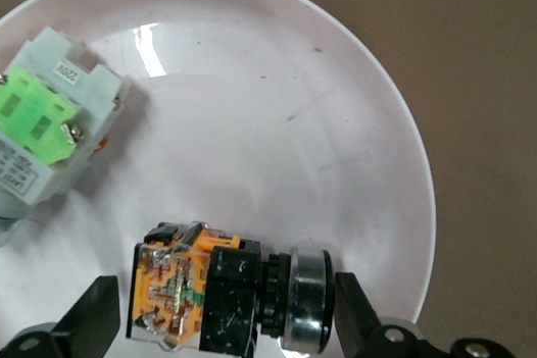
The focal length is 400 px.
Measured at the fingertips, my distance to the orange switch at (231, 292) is 3.9 centimetres.
